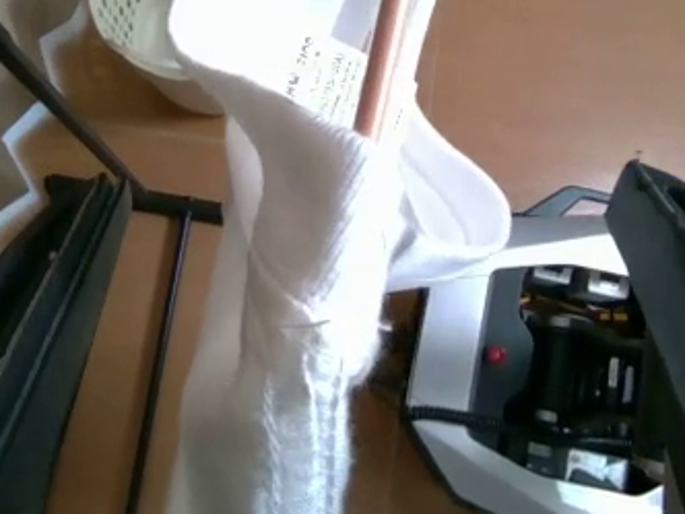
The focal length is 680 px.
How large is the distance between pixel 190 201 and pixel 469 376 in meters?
0.64

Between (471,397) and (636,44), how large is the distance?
2.882ft

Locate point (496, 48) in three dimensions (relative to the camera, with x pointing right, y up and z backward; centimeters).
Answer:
(32.8, 44.5, -140.7)

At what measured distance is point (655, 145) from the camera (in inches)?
55.06

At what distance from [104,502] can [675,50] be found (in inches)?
58.12

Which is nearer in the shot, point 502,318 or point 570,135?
point 502,318

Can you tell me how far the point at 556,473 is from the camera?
1.06 metres

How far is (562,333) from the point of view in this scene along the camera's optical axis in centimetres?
112.1

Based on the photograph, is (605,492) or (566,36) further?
(566,36)

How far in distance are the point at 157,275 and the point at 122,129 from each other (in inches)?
12.36

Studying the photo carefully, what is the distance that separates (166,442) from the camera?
1.26 meters

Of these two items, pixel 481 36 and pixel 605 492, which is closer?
pixel 605 492

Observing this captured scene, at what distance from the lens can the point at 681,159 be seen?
1395 millimetres

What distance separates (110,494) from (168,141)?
27.16 inches

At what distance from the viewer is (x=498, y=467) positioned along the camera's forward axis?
40.94 inches

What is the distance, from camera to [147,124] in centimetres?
134.8

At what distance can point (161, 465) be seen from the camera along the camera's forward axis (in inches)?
49.46

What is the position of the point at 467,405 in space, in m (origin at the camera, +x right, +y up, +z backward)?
(0.194, -0.227, -1.054)

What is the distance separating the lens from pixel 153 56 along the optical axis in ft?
4.12

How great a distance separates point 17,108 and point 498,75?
38.58 inches

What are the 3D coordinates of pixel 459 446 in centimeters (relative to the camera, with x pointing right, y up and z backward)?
(17.7, -28.6, -103.7)
